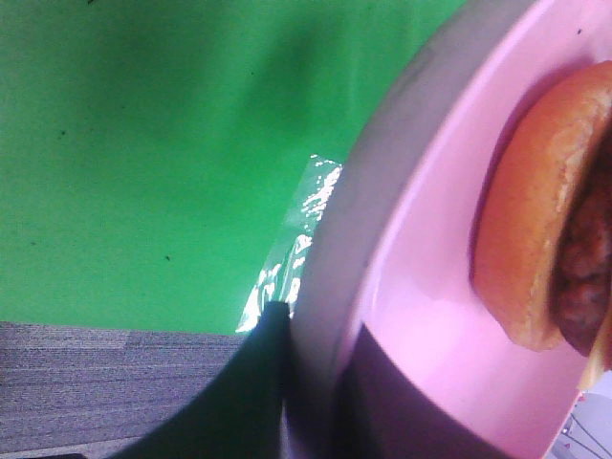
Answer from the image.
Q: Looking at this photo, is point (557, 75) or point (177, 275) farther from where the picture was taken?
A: Point (177, 275)
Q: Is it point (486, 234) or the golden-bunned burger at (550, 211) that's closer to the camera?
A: The golden-bunned burger at (550, 211)
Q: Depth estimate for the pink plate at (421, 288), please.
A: 15 centimetres
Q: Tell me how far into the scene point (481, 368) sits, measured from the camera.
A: 18 centimetres
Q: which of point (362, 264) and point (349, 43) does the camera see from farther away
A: Point (349, 43)
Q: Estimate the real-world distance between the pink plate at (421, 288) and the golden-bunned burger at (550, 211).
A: 4 centimetres
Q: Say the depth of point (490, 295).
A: 16 centimetres
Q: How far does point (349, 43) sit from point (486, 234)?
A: 14 centimetres
